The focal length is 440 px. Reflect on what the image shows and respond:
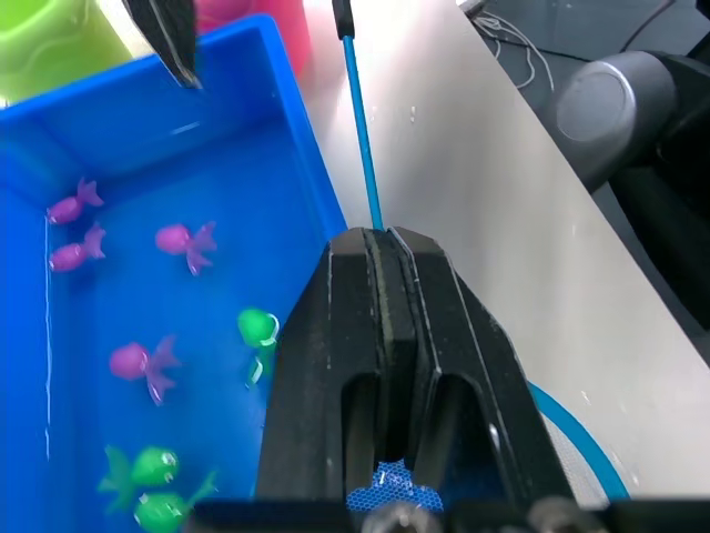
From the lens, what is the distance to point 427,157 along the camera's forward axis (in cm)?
30.1

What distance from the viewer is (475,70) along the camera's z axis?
1.096ft

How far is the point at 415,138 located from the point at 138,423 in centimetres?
24.8

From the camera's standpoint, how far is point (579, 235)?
0.852 ft

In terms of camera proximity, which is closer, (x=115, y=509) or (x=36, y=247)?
(x=115, y=509)

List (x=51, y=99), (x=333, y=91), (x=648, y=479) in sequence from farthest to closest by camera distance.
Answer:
(x=333, y=91)
(x=51, y=99)
(x=648, y=479)

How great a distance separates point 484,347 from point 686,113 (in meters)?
0.405

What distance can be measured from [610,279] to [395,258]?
0.224m

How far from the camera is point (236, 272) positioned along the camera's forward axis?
0.253 meters

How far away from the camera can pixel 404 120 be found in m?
0.318

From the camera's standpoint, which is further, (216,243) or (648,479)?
(216,243)

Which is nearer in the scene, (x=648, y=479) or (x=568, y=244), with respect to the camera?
(x=648, y=479)

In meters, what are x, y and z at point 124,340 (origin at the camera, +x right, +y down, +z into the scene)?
(-0.127, 0.040, 0.245)

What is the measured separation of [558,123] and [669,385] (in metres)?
0.259

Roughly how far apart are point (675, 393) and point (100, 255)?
1.090 ft

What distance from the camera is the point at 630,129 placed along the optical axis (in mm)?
357

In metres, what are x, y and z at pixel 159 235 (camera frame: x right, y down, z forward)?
(-0.117, -0.021, 0.267)

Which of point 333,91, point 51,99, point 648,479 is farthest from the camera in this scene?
point 333,91

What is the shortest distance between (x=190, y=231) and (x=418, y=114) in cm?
18.2

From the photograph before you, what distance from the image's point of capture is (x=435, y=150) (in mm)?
304

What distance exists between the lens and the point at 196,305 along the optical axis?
0.814 ft

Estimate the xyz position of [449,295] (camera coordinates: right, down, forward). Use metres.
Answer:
(0.015, 0.004, 0.066)

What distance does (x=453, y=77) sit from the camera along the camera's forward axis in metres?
0.334
